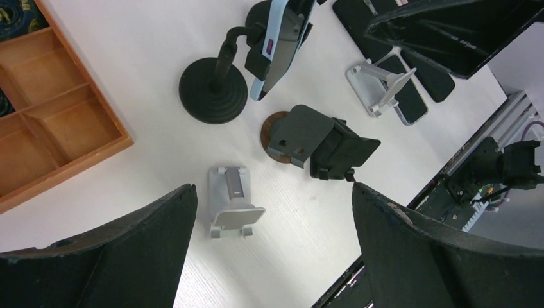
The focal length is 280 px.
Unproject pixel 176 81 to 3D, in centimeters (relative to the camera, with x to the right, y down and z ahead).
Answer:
(-16.2, -11.9, 44.7)

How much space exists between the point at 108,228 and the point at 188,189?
0.049 metres

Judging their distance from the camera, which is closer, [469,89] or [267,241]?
[267,241]

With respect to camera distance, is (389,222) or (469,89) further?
(469,89)

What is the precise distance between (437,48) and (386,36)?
3.5 centimetres

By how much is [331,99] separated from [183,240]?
46.1 cm

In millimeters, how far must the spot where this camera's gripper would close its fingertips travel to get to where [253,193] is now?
319

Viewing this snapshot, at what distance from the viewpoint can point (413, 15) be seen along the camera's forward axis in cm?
17.5

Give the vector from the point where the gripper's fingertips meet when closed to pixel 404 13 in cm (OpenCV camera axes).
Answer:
(8.4, -11.0, 2.7)

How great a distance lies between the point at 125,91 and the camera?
0.420 m

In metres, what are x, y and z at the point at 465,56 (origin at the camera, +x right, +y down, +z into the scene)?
(0.128, -0.066, 0.186)

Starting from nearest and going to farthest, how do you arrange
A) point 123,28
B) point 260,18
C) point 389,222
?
point 389,222 → point 123,28 → point 260,18

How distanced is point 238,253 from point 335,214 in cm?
18.7

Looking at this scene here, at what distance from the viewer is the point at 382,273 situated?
106mm

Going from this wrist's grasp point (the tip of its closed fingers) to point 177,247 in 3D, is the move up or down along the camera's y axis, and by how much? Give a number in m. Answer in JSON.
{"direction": "down", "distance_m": 0.021}

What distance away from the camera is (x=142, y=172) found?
0.412 m

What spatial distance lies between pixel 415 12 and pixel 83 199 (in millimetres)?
441

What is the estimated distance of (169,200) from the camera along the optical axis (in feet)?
0.372

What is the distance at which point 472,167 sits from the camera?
0.616 m

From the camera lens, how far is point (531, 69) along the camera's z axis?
2.312 ft

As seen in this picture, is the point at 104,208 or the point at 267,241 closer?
the point at 104,208

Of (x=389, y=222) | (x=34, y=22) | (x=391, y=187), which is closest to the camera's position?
(x=389, y=222)

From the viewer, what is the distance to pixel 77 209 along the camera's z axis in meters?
0.379

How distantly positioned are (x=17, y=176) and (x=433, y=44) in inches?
19.26

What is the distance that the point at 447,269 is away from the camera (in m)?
0.065

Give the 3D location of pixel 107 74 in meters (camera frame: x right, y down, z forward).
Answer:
(-0.255, -0.121, 0.415)

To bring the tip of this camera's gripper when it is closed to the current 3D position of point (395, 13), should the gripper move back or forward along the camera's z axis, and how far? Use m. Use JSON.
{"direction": "forward", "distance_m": 0.031}
